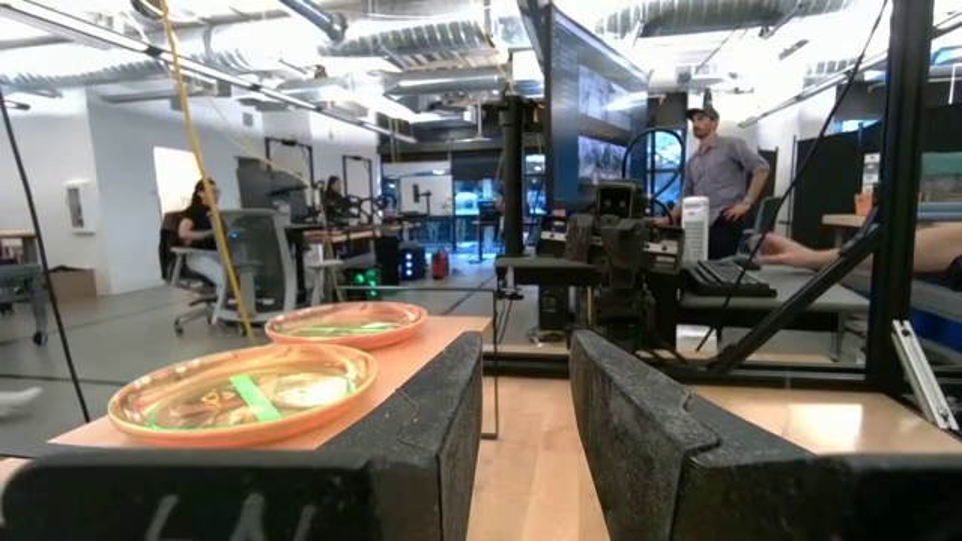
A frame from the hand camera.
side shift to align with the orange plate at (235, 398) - left by 18.1 centimetres
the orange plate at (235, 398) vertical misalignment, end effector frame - down by 13.6 centimetres
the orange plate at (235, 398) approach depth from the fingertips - 18.4 centimetres
